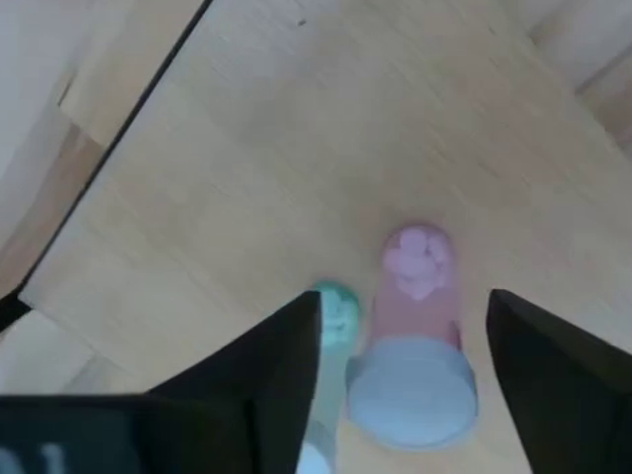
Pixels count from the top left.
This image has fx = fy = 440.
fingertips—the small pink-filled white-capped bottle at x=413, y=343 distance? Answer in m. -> Something like 0.024 m.
